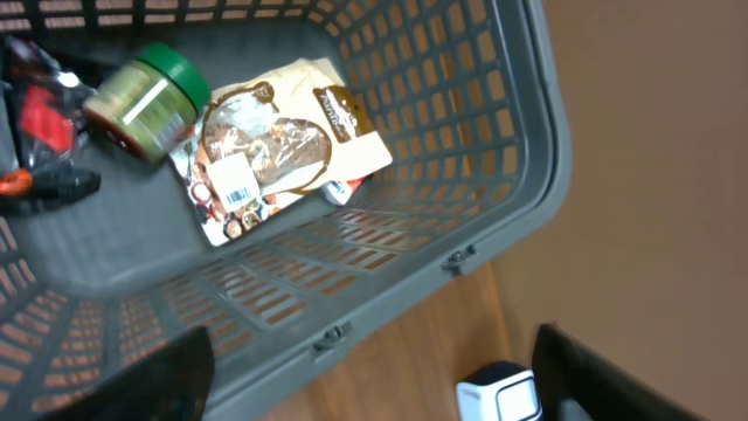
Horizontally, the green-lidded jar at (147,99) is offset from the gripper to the left.
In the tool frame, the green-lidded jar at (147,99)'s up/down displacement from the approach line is 1.9 centimeters up.
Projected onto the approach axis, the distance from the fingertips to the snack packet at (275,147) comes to 32.1 centimeters.
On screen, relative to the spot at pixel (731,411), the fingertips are higher.
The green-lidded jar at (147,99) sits 30.5 centimeters from the camera.
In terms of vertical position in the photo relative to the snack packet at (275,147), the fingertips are further down.
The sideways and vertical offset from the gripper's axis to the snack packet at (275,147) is 10.8 centimeters left and 4.5 centimeters down.
